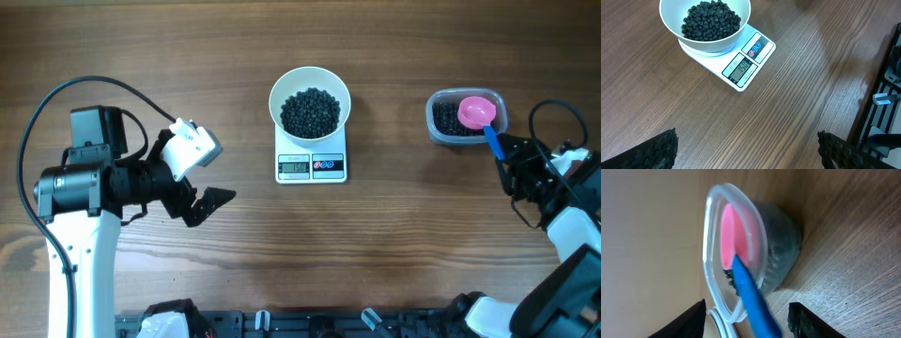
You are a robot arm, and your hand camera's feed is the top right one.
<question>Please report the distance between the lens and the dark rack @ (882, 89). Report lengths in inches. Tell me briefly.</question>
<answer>It's about 14.7 inches away.</answer>
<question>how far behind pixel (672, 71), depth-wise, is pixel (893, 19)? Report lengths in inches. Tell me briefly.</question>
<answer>Roughly 5.1 inches farther from the camera.</answer>
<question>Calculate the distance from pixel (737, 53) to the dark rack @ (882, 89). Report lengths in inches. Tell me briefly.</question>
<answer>Straight line: 14.4 inches.</answer>
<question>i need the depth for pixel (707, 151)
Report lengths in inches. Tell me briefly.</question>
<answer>Looks like 11.7 inches.</answer>
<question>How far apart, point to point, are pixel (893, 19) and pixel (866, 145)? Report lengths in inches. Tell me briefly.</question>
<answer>Roughly 16.4 inches.</answer>
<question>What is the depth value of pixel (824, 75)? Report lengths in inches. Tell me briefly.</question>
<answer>Roughly 15.0 inches.</answer>
